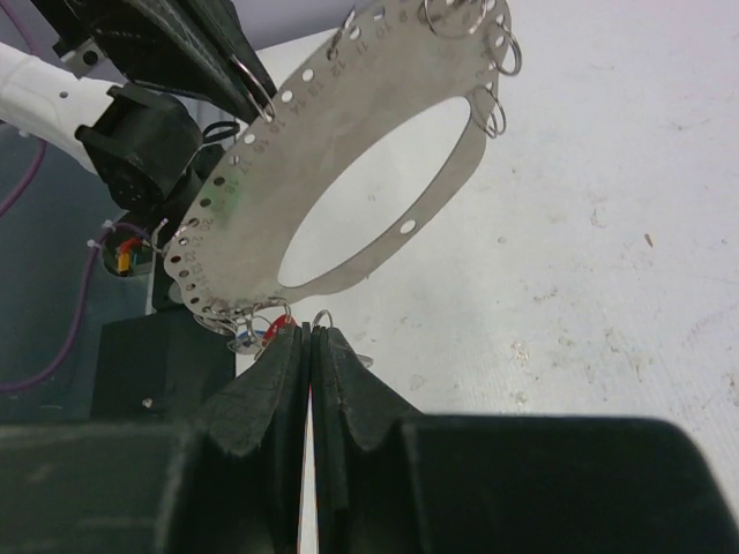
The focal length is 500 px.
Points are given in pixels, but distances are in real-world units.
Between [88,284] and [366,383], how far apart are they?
48.3 centimetres

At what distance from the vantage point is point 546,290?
409 mm

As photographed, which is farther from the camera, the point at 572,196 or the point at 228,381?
the point at 572,196

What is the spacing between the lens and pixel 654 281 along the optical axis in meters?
0.399

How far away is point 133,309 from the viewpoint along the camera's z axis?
46.1 centimetres

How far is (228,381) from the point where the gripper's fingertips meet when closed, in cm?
28.8

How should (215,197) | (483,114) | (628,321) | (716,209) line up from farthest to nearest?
(716,209) → (628,321) → (483,114) → (215,197)

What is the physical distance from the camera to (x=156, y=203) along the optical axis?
0.416 metres

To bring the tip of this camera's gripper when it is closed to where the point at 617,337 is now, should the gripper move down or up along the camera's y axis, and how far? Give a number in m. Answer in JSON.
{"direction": "down", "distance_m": 0.026}

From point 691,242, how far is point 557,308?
0.383ft

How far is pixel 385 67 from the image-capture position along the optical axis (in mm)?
172

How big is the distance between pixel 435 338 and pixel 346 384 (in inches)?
12.22

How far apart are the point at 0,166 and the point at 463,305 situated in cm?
61.8

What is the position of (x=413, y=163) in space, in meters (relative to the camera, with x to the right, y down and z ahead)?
(0.042, -0.111, 0.497)

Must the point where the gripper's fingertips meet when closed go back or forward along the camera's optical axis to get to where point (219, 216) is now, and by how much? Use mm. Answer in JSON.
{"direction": "forward", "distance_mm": 32}

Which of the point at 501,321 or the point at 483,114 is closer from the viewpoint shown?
the point at 483,114

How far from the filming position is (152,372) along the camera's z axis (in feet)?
1.382

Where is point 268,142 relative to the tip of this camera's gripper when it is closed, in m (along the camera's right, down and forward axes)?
(-0.017, -0.064, 0.021)

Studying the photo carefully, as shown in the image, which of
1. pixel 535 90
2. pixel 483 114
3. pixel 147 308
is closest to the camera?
pixel 483 114

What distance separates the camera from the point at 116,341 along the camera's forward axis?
0.443 meters

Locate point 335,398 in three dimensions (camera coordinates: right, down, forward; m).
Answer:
(-0.006, 0.021, 0.086)

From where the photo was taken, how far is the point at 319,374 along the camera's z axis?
108 millimetres

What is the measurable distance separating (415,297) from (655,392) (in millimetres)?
180

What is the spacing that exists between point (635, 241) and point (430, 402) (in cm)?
20.9

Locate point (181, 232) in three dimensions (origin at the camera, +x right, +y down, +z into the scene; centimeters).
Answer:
(-6.9, -1.6, 17.8)

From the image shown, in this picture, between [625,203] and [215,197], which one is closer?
[215,197]

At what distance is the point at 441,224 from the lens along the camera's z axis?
456 millimetres
